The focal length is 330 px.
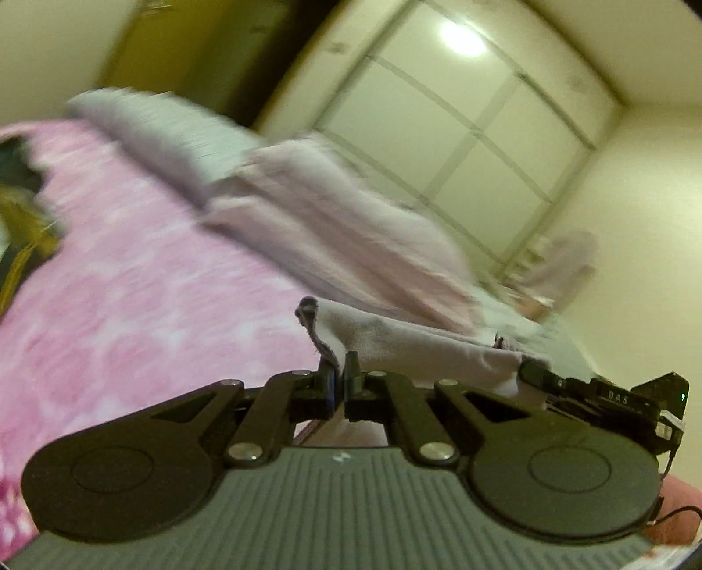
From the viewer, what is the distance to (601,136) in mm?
1769

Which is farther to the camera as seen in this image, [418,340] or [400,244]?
[400,244]

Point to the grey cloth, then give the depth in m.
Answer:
(421, 346), 0.175 m

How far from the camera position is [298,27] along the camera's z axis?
2.23 m

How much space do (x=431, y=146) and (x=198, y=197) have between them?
66.82 inches

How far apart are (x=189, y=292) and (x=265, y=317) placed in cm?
15.2

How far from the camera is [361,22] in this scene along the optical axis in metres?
1.67

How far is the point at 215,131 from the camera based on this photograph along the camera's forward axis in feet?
3.18

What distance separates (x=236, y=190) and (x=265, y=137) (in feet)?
5.02

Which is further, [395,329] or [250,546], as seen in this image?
[395,329]

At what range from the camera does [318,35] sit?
68.04 inches

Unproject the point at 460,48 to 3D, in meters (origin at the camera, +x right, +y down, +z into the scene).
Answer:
(0.784, -1.558, 1.696)

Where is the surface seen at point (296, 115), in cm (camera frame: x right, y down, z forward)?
(-32.5, -108.2, 195.7)

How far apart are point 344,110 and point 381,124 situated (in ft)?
0.87

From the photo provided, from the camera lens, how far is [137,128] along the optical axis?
26.65 inches

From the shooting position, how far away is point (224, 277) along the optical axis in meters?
0.62

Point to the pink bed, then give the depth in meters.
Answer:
[154, 307], 0.437 meters

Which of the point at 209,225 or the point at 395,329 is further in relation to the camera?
the point at 209,225

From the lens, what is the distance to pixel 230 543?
1.36 inches
